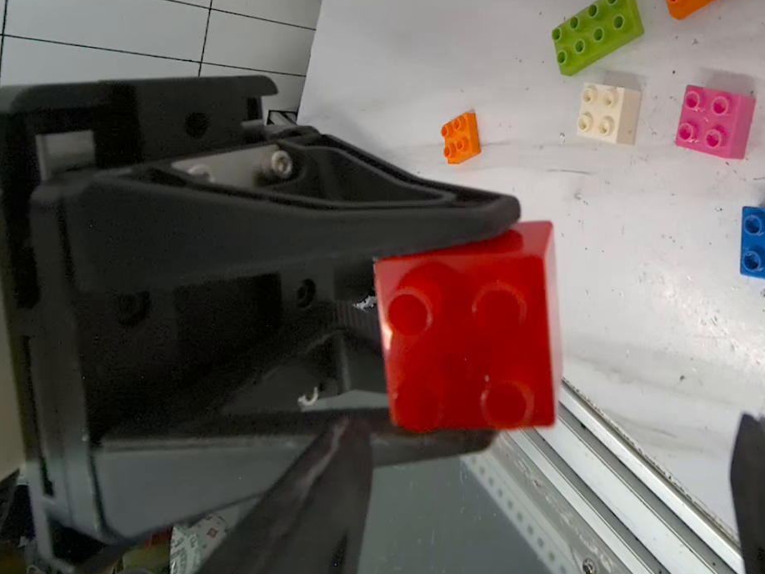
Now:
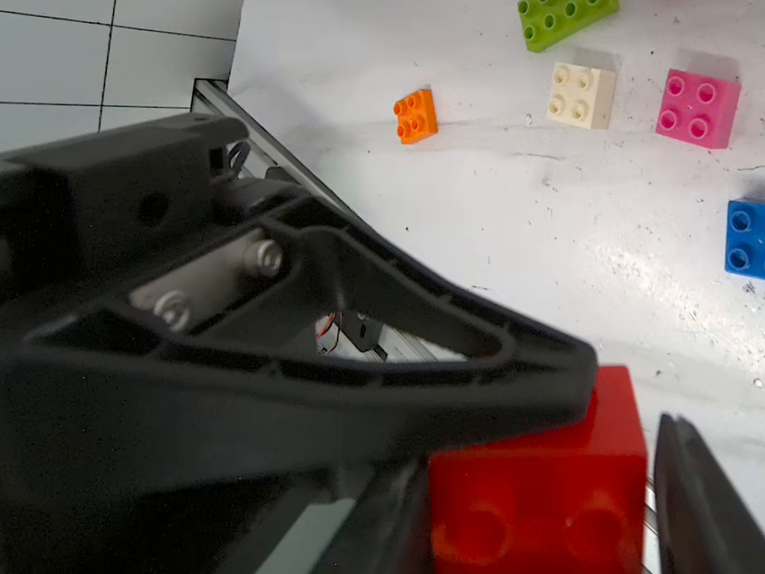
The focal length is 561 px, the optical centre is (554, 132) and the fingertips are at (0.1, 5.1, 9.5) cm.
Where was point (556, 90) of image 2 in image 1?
[584, 108]
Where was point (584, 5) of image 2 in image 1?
[611, 30]
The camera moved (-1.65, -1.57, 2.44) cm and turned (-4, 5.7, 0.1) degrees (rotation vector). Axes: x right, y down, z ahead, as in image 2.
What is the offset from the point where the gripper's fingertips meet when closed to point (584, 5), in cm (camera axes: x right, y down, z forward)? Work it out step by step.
Same point in image 1: (611, 30)
Lens distortion: small
Without the rotation = (611, 30) rotated by (4, -5.7, -0.1) degrees = (555, -10)
Parallax in x = 555 - 584 = -29 px
Pixels from centre = 555 - 554 = 1 px
Depth = (focal length * move right - pixels from centre * move ahead) / parallax = (561 * (-1.65) - 1 * 2.44) / (-29) = (-925.65 - 2.44) / (-29) = -928.09 / (-29) = 32.0 cm
Right of the camera: about 1.7 cm
Down from the camera: about -6.7 cm
Offset = (right, down, depth) - fingertips = (1.7, -6.7, 32.0) - (0.1, 5.1, 9.5) = (1.6, -11.8, 22.5) cm
Between the fingers? no
